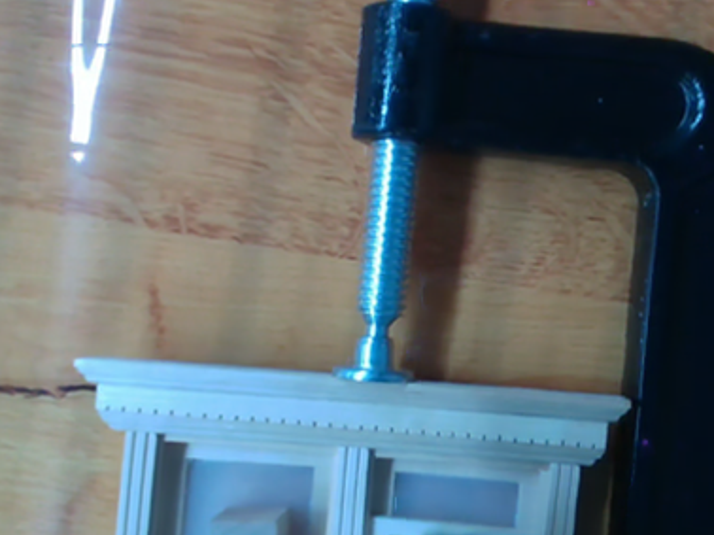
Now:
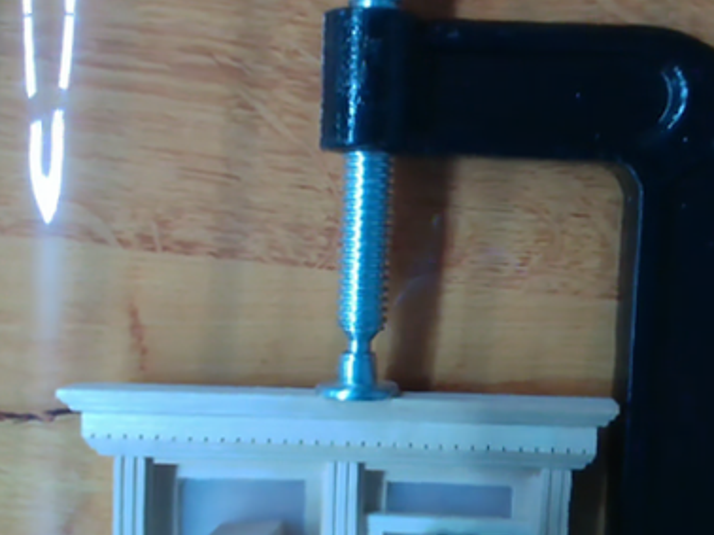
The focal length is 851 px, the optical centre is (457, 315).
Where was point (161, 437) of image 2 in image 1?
[175, 413]
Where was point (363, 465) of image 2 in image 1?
[374, 452]
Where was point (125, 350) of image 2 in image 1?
[143, 329]
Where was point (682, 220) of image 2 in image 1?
[696, 225]
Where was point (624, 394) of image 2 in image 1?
[634, 392]
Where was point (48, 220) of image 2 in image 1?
[76, 197]
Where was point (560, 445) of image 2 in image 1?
[570, 438]
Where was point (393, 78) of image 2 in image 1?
[427, 71]
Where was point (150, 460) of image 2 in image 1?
[161, 437]
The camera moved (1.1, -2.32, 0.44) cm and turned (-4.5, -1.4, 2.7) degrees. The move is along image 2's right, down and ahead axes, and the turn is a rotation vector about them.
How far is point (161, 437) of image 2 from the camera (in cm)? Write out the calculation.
Match in image 1: (175, 413)
Lens distortion: small
Without the rotation = (175, 413) rotated by (4.5, 1.4, -2.7) degrees = (203, 358)
Shift in y = 358 - 437 = -79 px
Pixels from centre = 358 - 315 = 43 px
Depth = (focal length * move down - pixels from centre * move ahead) / shift = (851 * (-2.32) - 43 * 0.44) / (-79) = (-1974.32 - 18.92) / (-79) = -1993.24 / (-79) = 25.2 cm
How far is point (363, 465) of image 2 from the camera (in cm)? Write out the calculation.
Match in image 1: (374, 452)
Lens distortion: small
Without the rotation = (374, 452) rotated by (4.5, 1.4, -2.7) degrees = (401, 387)
Shift in y = 387 - 465 = -78 px
Pixels from centre = 387 - 315 = 72 px
Depth = (focal length * move down - pixels from centre * move ahead) / shift = (851 * (-2.32) - 72 * 0.44) / (-78) = (-1974.32 - 31.68) / (-78) = -2006 / (-78) = 25.7 cm
